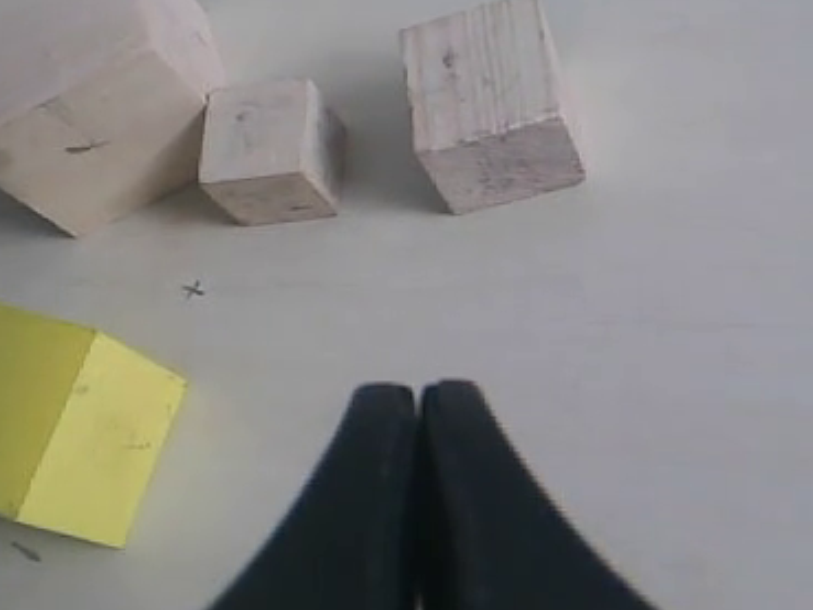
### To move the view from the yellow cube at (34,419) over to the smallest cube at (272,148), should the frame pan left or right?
right

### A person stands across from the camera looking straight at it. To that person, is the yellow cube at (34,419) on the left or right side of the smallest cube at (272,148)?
right

